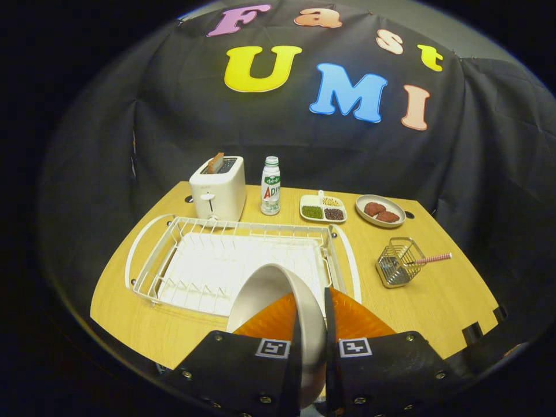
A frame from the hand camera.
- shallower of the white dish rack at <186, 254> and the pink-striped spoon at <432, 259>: The pink-striped spoon
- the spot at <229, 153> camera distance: 78.2 cm
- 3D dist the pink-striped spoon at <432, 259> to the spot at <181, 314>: 49.2 cm
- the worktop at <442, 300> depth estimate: 25.4 cm
